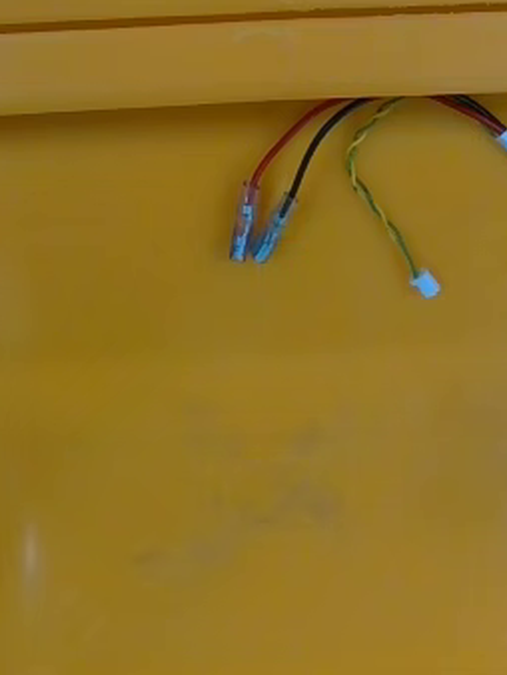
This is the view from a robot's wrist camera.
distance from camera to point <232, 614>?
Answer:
Approximately 28.9 centimeters
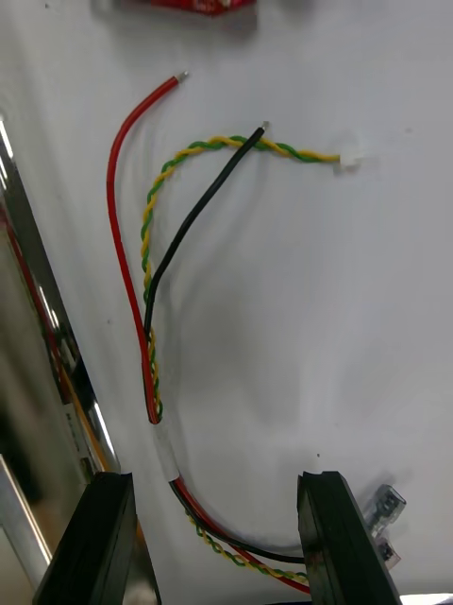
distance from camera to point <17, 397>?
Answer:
Approximately 9.8 centimeters
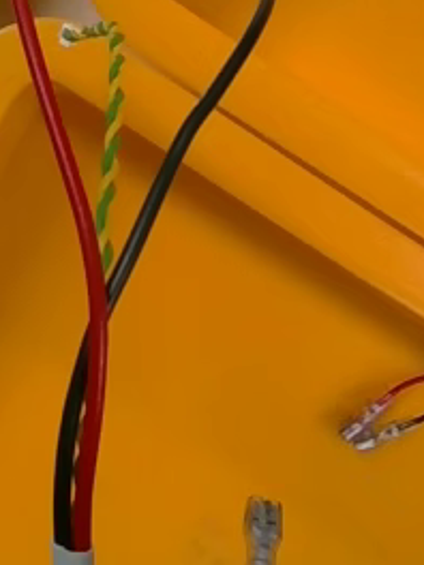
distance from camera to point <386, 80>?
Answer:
Approximately 27.3 centimeters
